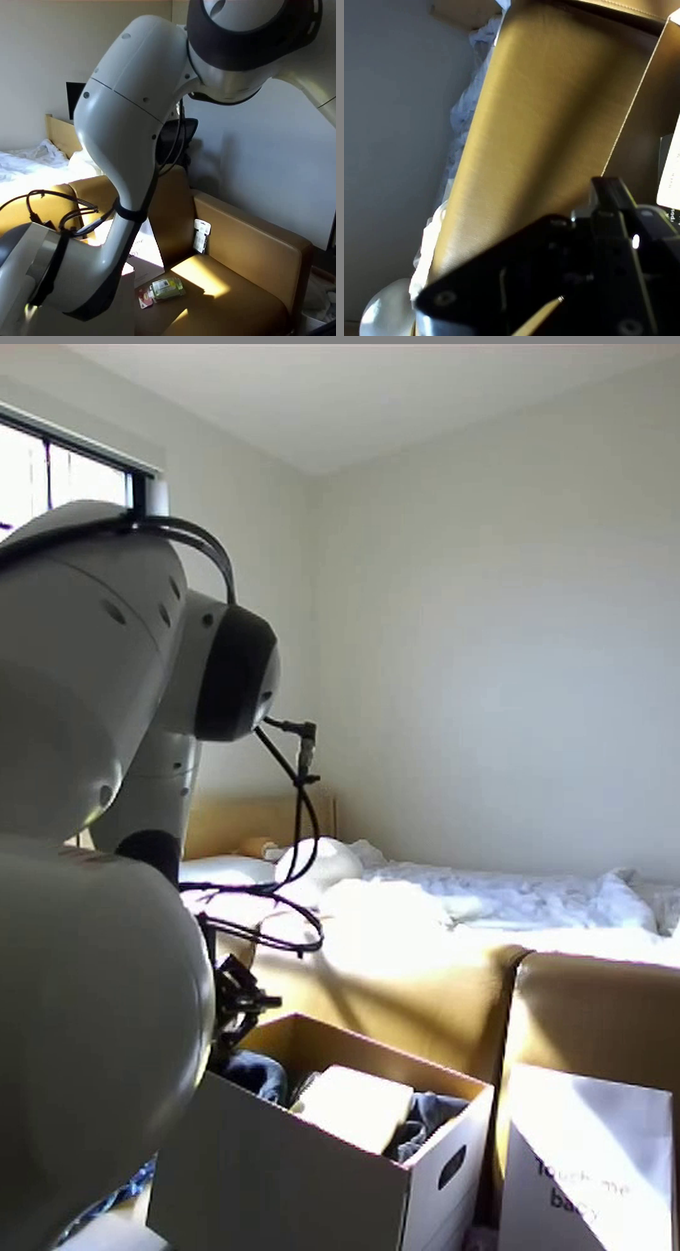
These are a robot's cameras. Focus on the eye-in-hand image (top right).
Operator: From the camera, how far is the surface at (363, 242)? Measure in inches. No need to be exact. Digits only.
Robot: 83
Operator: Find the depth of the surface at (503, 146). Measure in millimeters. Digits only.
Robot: 493
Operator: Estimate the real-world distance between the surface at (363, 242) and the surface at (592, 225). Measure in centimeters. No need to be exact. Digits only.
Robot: 223
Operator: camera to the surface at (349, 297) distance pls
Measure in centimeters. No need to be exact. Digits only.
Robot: 214
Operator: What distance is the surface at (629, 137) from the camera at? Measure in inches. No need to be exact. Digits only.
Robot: 17
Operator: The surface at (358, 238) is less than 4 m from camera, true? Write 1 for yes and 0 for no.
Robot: 1
